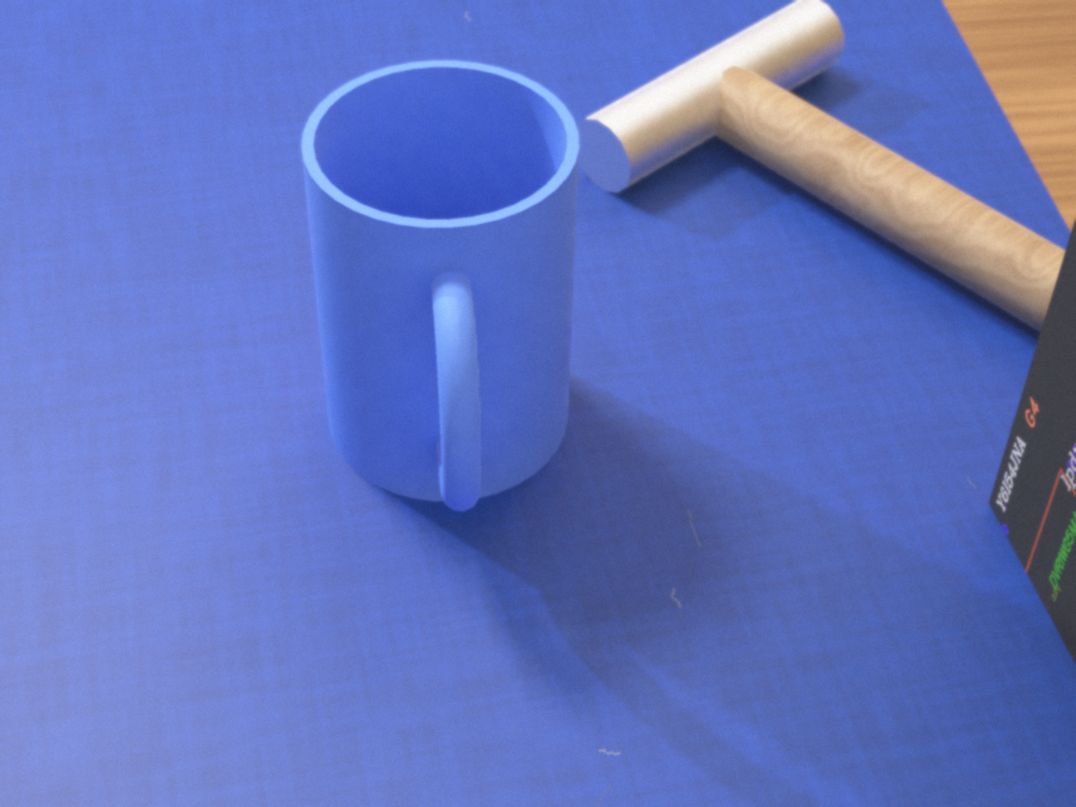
Looking at this photo, is the mug seen at <444, 274> farther from the camera than the hammer seen at <817, 156>?

No

Looking at this photo, is the spot at pixel <836, 171> farther from the camera than the spot at pixel <381, 477>?

Yes

Looking at this photo, is the spot at pixel <489, 316> farther from the camera than the spot at pixel <125, 336>?

No

Looking at this photo, is the spot at pixel <989, 65> farther from the camera than the spot at pixel <735, 431>?

Yes

The spot at pixel <412, 563> is how far from the camera in m?

About 0.47 metres

I'd like to know the distance between the mug seen at <444, 274> and the spot at pixel <381, 477>. [m]

About 0.08 metres

need distance the hammer seen at <817, 156> to the spot at pixel <989, 65>
[m]

About 0.11 metres

